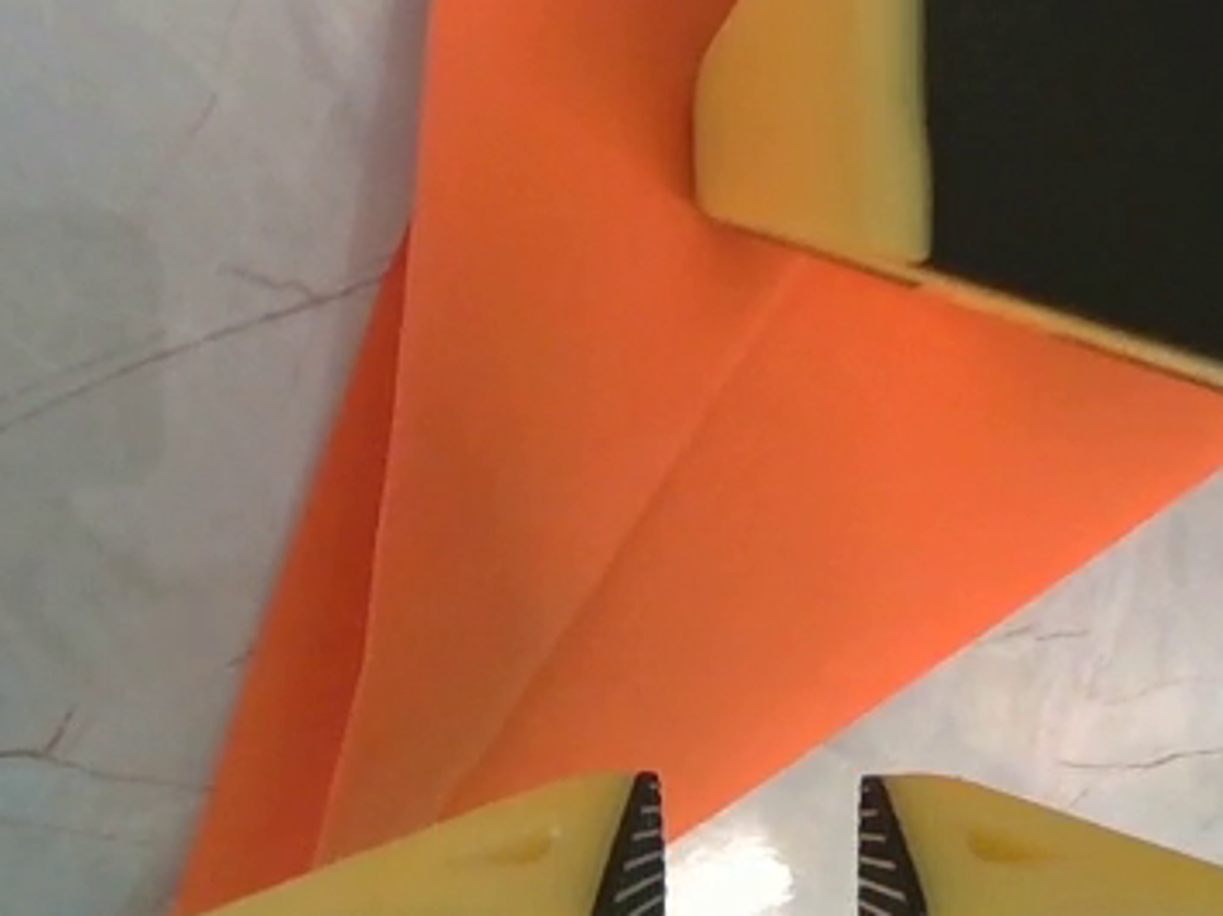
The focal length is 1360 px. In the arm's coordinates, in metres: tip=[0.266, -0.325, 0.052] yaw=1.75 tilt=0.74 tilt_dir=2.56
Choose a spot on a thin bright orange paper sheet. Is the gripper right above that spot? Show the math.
Thin bright orange paper sheet: at (673, 490)
Spot straight below the gripper: (559, 744)
Offset right in the image ≈ 0.011 m
Offset up in the image ≈ 0.022 m
Image right, in the arm's axes = (cos(yaw), sin(yaw)) = (cos(1.75), sin(1.75)) = (-0.178, 0.984)
Image up, in the arm's axes = (-sin(yaw), cos(yaw)) = (-0.984, -0.178)
Move = offset right · image right + offset up · image up = 0.011 · (-0.178, 0.984) + 0.022 · (-0.984, -0.178) = (-0.024, 0.007) m
Target = tip + move = (0.266, -0.325) + (-0.024, 0.007) = (0.242, -0.318) m
Length of the move = √((-0.024)² + 0.007²) = 0.025 m
Lined up (within 0.02 m)? 0.025 ≥ 0.02, so no
